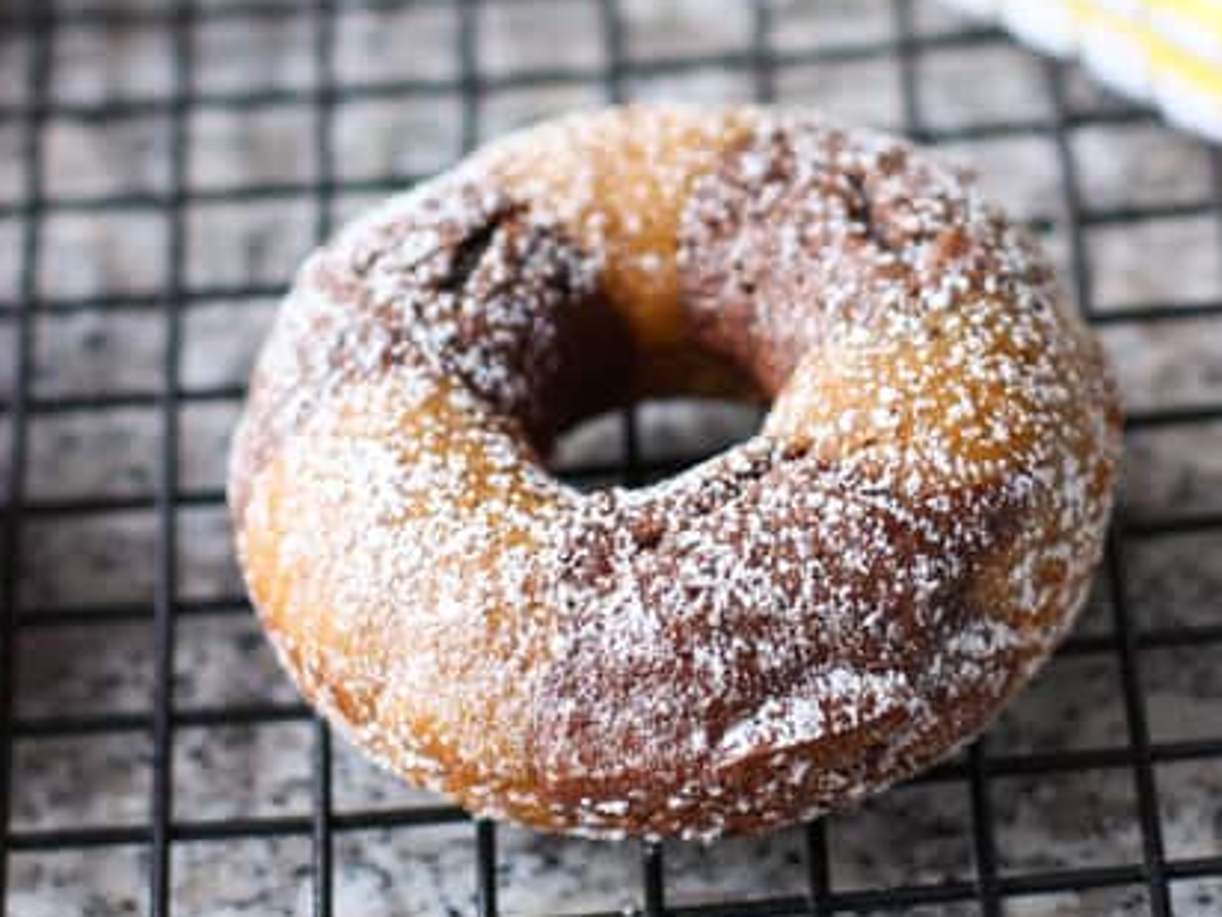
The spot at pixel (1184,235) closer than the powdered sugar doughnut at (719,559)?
no
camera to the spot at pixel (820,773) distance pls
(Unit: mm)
around 394 millimeters
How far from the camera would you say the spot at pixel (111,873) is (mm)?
around 421 millimeters
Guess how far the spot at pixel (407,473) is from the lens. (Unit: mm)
around 407 millimeters
